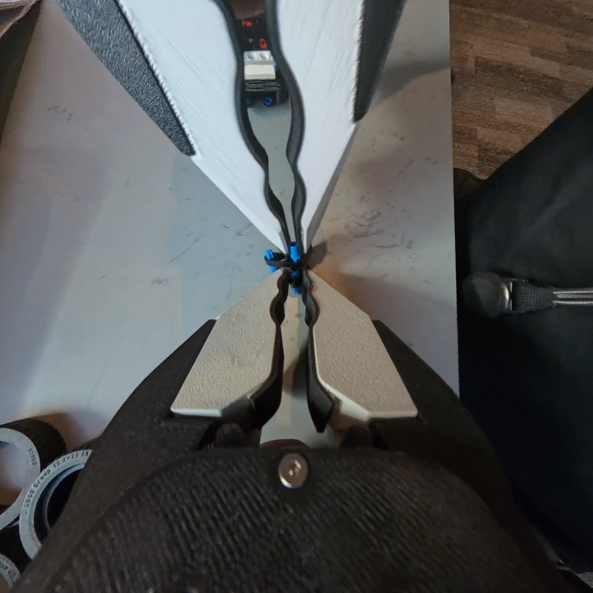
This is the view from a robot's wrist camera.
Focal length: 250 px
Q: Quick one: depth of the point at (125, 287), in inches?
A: 5.7 in
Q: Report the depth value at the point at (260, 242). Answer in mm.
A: 159 mm
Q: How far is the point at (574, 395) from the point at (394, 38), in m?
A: 0.290 m
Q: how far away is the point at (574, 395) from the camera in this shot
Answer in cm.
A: 13.2 cm
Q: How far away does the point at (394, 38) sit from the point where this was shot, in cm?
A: 21.2 cm
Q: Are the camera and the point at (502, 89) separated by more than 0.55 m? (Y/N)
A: Y
